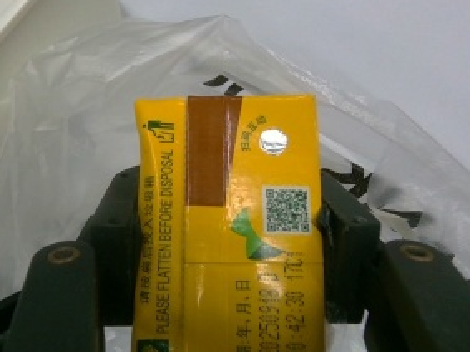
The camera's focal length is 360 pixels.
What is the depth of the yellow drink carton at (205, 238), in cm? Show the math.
True size ≈ 4.1 cm
Endpoints: (141, 238), (321, 238)
Apparent size = 321 - 141 = 180 px
Depth = focal length × true size / apparent size = 360 × 4.1 / 180 = 8.2 cm
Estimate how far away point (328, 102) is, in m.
0.143
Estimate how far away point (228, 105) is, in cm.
8.8
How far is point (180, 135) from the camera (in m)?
0.088
